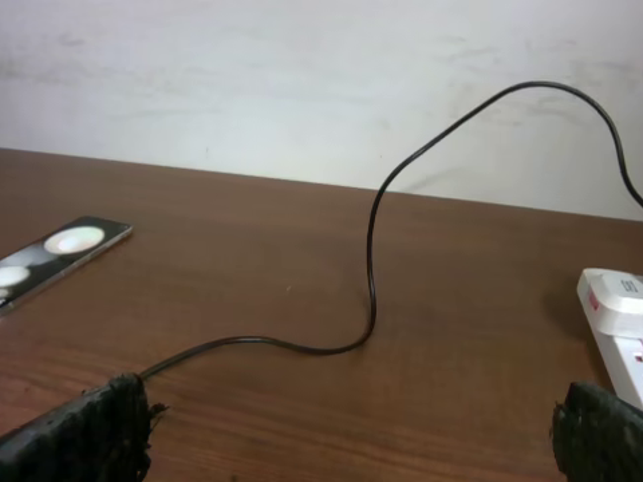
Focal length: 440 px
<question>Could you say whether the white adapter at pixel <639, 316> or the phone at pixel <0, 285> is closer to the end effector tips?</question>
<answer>the white adapter</answer>
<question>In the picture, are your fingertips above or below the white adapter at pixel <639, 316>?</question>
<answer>below</answer>
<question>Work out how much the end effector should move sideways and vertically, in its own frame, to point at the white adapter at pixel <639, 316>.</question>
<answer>right by 21.0 cm, down by 11.5 cm</answer>
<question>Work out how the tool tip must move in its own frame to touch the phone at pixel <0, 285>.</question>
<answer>left by 32.2 cm, down by 12.7 cm, forward by 26.0 cm</answer>
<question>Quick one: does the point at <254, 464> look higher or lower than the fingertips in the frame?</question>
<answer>lower</answer>
